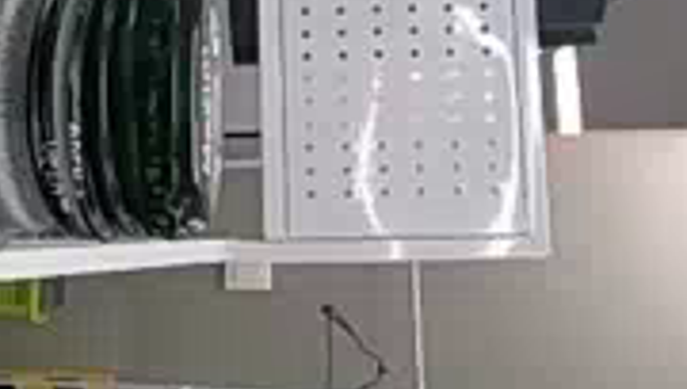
The photo places the surface at 139,101 at a depth of 10 centimeters.
In camera coordinates, the surface at 501,284 has a depth of 232 centimeters.
The surface at 154,51 lies at roughly 10 centimeters from the camera.
Between the surface at 242,219 and the surface at 475,223, the one that comes first in depth is the surface at 475,223.
From the lens, the surface at 562,299 is about 233 centimeters away.
The surface at 486,345 sits 232 centimeters from the camera.
From the surface at 139,101 to the surface at 501,284 it is 227 centimeters.
